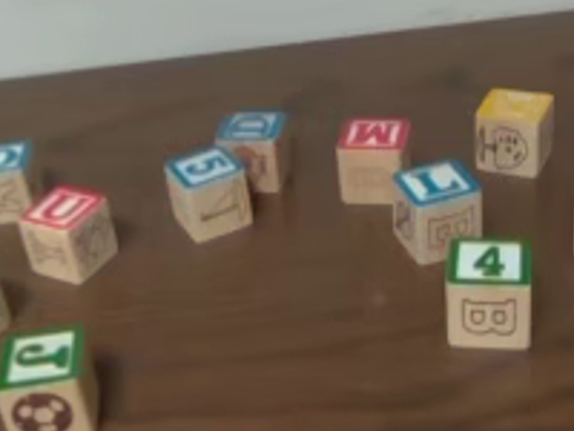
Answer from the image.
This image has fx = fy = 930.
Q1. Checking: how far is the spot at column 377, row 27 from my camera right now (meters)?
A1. Approx. 0.617 meters

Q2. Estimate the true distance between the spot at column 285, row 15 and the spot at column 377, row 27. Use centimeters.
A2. Approx. 6.2 centimeters

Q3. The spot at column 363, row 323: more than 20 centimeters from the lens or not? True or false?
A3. True

